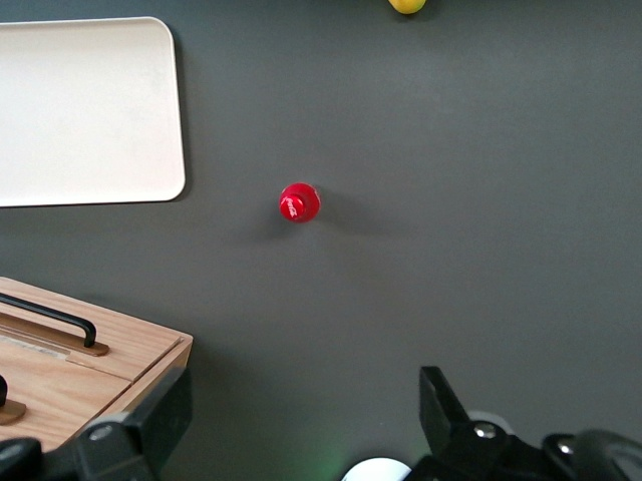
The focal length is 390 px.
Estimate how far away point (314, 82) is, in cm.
56.1
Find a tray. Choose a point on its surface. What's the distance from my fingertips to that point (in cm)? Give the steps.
Where the fingertips would meet: pixel (301, 373), depth ~ 15.5 cm
Tray: pixel (90, 115), depth ~ 57.1 cm
Forward = object depth - fingertip depth = 57.1 - 15.5 = 41.6 cm
Right of the fingertips ~ -34.0 cm
Down from the fingertips ~ -24.1 cm
Straight-line distance = sqrt(forward**2 + right**2 + down**2) = sqrt(41.6**2 + (-34.0)**2 + (-24.1)**2) = 58.9 cm
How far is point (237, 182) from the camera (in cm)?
58.2
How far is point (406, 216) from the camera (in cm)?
58.4
